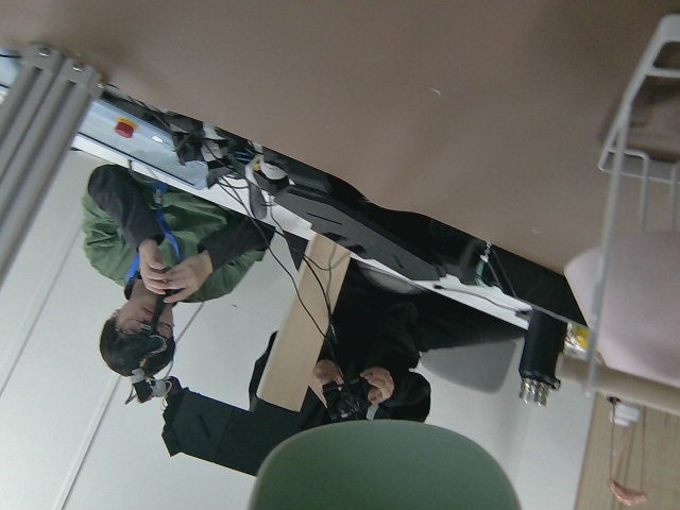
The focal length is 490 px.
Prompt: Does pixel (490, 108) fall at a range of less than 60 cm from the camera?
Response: Yes.

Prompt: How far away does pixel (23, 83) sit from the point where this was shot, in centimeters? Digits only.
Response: 48.0

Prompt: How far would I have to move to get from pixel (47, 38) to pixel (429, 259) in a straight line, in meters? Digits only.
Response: 0.475

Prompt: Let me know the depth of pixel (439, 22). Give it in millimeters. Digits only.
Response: 294

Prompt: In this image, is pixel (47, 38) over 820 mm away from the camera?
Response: No.

